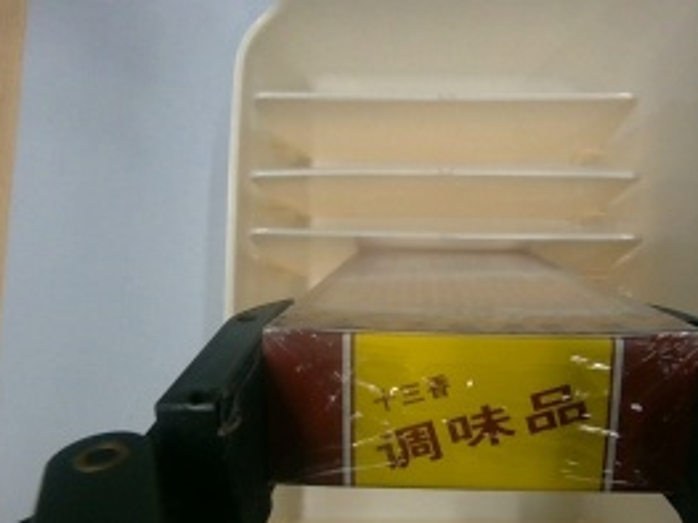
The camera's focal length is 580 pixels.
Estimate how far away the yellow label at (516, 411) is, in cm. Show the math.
True span ≈ 3.6 cm
Opposite edges: (349, 408), (611, 414)
Span in pixels = √((611 − 349)² + (414 − 408)²) = 262 px
Depth = focal length × true span / span in pixels = 580 × 3.6 / 262 = 8.0 cm
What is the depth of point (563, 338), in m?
0.077
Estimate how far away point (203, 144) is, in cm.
24.8
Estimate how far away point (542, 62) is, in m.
0.221
